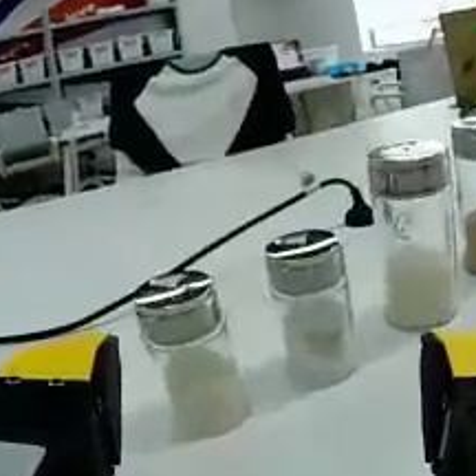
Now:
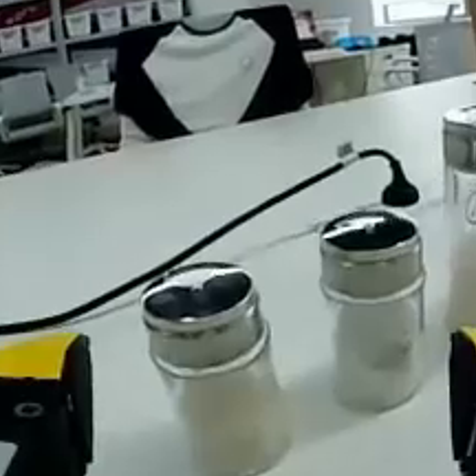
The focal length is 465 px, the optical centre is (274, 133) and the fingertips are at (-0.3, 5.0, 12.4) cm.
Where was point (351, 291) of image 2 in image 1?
[290, 291]
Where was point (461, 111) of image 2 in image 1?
[389, 146]
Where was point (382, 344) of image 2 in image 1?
[315, 334]
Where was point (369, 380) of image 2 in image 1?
[306, 362]
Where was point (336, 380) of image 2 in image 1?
[285, 365]
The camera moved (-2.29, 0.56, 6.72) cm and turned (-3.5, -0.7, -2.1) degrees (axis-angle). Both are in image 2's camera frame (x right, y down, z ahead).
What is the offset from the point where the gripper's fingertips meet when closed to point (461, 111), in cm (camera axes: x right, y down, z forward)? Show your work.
In image 1: (389, 146)
Lens distortion: too large to triangulate
Estimated depth ~ 23.3 cm
Right of the camera ~ 9.9 cm
Down from the camera ~ -1.2 cm
From the fingertips = (right, down, depth) - fingertips = (9.9, -1.2, 23.3) - (-0.3, 5.0, 12.4) = (10.2, -6.2, 10.9) cm
Between the fingers? no
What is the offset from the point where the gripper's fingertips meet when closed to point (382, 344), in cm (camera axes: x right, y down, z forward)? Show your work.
In image 1: (315, 334)
Lens distortion: too large to triangulate
Estimated depth ~ 18.3 cm
Right of the camera ~ 4.7 cm
Down from the camera ~ 9.2 cm
From the fingertips = (right, down, depth) - fingertips = (4.7, 9.2, 18.3) - (-0.3, 5.0, 12.4) = (5.0, 4.2, 5.9) cm
Between the fingers? no
